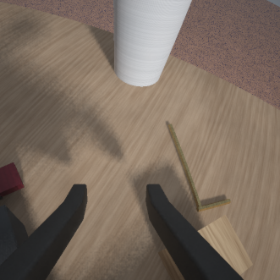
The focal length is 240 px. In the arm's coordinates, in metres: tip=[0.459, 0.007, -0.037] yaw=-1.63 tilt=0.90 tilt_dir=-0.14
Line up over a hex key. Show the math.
Hex key: at (190, 179)
Where the gripper would land if lowered straight down: (112, 210)
Error right in the image ≈ 0.060 m
Error up in the image ≈ 0.025 m
Image right, in the arm's axes = (cos(yaw), sin(yaw)) = (cos(-1.63), sin(-1.63)) = (-0.059, -0.998)
Image up, in the arm's axes = (-sin(yaw), cos(yaw)) = (0.998, -0.059)
Move = error right * image right + error up * image up = 0.060 * (-0.059, -0.998) + 0.025 * (0.998, -0.059) = (0.021, -0.061) m
Goal = tip + move = (0.459, 0.007) + (0.021, -0.061) = (0.480, -0.054) m
Distance to move = sqrt(0.021^2 + (-0.061)^2) = 0.065 m
Lined up to begin with (within 0.02 m)? 0.065 >= 0.02, so no
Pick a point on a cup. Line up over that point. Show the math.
Cup: at (147, 23)
Where the gripper would land if lowered straight down: (112, 210)
Error right in the image ≈ 0.020 m
Error up in the image ≈ 0.119 m
Image right, in the arm's axes = (cos(yaw), sin(yaw)) = (cos(-1.63), sin(-1.63)) = (-0.059, -0.998)
Image up, in the arm's axes = (-sin(yaw), cos(yaw)) = (0.998, -0.059)
Move = error right * image right + error up * image up = 0.020 * (-0.059, -0.998) + 0.119 * (0.998, -0.059) = (0.118, -0.027) m
Goal = tip + move = (0.459, 0.007) + (0.118, -0.027) = (0.577, -0.020) m
Distance to move = sqrt(0.118^2 + (-0.027)^2) = 0.121 m
Lined up to begin with (within 0.02 m)? 0.121 >= 0.02, so no
